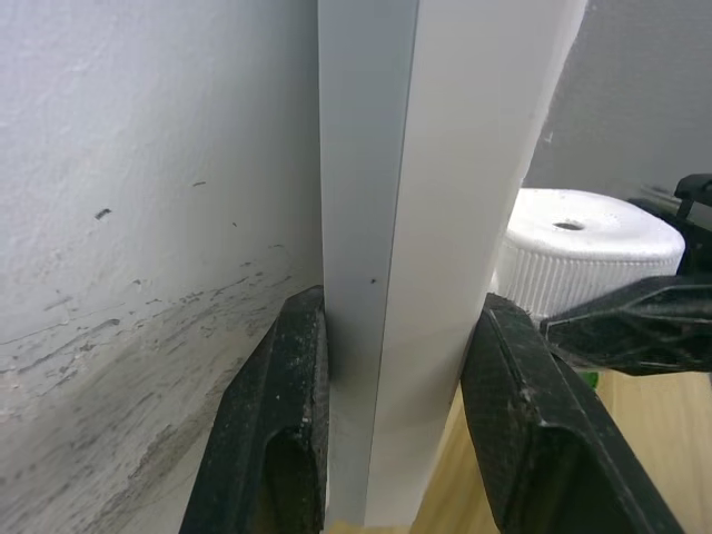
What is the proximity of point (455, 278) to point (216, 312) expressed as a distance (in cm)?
6.5

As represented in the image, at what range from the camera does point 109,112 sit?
0.225 feet

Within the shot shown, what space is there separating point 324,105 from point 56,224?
1.81 inches

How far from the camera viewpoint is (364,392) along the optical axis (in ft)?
0.290

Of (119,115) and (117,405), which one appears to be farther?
(117,405)

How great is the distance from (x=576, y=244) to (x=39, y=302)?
11.7 cm

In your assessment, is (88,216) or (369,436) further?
(369,436)

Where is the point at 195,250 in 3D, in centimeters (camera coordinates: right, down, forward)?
(-3.4, -0.3, 9.5)

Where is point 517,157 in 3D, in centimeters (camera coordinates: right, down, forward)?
(2.4, -1.5, 6.1)

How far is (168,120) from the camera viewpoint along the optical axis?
78mm

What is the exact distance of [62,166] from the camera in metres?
0.065

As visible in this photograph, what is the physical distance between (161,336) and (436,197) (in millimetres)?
69

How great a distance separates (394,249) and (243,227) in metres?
0.050

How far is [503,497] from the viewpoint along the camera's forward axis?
0.066m

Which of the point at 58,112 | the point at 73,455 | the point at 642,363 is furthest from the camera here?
the point at 642,363

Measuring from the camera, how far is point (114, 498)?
105mm

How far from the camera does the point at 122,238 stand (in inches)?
3.10

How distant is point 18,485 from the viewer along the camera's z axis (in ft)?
0.264

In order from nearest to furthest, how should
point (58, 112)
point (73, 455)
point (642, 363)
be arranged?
point (58, 112)
point (73, 455)
point (642, 363)

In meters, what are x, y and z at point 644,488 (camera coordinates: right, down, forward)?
(0.037, 0.028, 0.054)

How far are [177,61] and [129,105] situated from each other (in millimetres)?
12

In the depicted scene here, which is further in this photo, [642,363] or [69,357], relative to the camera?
[642,363]

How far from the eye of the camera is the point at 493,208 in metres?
0.065
